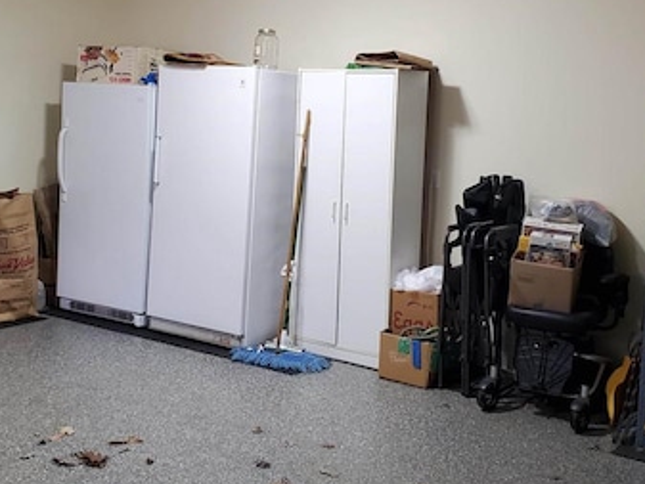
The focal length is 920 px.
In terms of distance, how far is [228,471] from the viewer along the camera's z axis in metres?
3.79

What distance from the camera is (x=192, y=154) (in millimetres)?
5712

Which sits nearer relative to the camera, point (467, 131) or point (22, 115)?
point (467, 131)

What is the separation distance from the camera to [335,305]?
5506mm

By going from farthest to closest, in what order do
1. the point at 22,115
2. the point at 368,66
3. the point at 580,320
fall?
the point at 22,115
the point at 368,66
the point at 580,320

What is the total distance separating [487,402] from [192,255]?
208 centimetres

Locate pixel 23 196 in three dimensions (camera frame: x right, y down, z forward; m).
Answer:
(-1.99, -0.31, 6.06)

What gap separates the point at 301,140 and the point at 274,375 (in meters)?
1.46

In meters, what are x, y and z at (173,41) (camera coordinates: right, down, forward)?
(-1.10, -1.48, 6.67)

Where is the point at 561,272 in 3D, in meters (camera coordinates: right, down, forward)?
(1.18, 0.15, 4.54)

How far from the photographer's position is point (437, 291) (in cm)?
515

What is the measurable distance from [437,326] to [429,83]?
1.48 meters

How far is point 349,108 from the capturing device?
5.36 metres

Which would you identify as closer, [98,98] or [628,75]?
[628,75]

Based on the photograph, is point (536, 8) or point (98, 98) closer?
point (536, 8)

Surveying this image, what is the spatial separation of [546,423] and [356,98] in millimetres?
2095

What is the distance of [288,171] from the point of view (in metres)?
5.72

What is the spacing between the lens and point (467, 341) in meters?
4.93

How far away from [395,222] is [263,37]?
1.73 metres

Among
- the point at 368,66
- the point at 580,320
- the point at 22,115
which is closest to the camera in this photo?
the point at 580,320

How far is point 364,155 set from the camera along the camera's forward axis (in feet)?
17.4

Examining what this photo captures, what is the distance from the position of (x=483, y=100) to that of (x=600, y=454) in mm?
2158

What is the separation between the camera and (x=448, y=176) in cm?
553
